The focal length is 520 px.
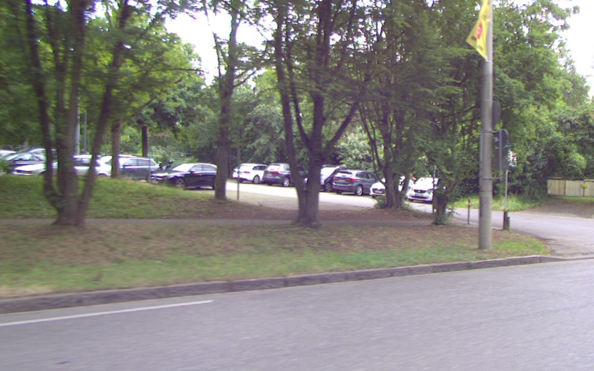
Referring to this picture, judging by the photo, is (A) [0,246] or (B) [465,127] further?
(B) [465,127]

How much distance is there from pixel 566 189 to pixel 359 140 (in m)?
14.6

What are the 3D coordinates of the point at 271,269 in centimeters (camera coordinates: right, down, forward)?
(-40, 132, 847)

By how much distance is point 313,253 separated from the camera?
10671mm

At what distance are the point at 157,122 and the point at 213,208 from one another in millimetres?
37667

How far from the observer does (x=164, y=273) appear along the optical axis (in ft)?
26.6

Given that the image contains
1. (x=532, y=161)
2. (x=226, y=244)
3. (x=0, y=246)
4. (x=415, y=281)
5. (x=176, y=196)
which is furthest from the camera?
(x=532, y=161)

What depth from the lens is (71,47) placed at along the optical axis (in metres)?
9.79

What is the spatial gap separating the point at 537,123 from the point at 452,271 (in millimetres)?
23328

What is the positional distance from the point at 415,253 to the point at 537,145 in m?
23.0

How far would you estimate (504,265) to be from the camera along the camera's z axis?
32.9 ft

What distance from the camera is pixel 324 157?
43.6 ft

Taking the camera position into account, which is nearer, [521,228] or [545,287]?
[545,287]

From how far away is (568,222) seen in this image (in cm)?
1998

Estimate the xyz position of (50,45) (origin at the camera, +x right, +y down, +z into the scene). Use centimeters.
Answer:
(-488, -266, 1051)

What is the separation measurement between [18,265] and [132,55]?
4.61 metres

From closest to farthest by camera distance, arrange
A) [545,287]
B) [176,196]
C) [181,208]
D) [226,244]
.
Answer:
[545,287] < [226,244] < [181,208] < [176,196]

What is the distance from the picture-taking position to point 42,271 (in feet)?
26.9

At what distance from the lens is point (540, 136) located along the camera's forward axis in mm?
28663

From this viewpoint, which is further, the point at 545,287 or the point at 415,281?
the point at 415,281

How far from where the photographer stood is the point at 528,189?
28882 mm

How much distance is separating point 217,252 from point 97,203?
332 inches

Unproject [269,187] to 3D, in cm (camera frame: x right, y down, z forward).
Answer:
(-163, 13, 3177)
